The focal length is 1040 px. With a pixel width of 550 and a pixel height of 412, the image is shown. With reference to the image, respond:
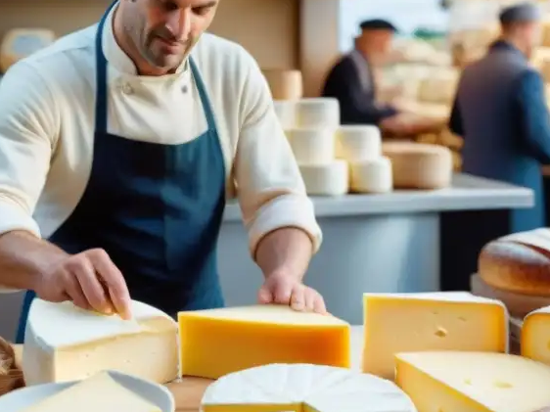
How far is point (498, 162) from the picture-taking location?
5547 mm

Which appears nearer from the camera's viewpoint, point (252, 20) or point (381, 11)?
point (252, 20)

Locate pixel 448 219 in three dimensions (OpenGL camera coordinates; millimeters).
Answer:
(861, -69, -5274)

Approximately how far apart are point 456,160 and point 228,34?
1691mm

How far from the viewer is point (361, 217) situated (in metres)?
4.28

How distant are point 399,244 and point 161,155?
6.97ft

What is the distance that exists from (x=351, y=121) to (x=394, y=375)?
13.8ft

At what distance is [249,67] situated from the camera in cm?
251

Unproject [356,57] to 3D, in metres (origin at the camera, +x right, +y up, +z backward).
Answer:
(0.46, 0.85, -6.00)

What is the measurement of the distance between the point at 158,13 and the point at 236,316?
614 millimetres

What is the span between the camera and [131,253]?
2.42 m

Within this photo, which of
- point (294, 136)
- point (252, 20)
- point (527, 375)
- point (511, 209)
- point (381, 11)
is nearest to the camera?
point (527, 375)

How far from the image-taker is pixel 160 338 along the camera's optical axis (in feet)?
6.10

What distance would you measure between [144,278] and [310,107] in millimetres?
1930

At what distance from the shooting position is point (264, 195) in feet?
8.12

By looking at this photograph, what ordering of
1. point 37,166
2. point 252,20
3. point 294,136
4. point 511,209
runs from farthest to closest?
point 252,20, point 511,209, point 294,136, point 37,166

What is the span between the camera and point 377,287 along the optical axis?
4327 millimetres

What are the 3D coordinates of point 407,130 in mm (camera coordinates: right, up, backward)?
(801, 457, -6414)

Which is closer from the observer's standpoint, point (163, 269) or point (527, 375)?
point (527, 375)

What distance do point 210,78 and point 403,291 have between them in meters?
2.17

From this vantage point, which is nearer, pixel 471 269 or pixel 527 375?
pixel 527 375

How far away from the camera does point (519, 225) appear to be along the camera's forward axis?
5110 millimetres

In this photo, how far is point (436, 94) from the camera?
748 centimetres
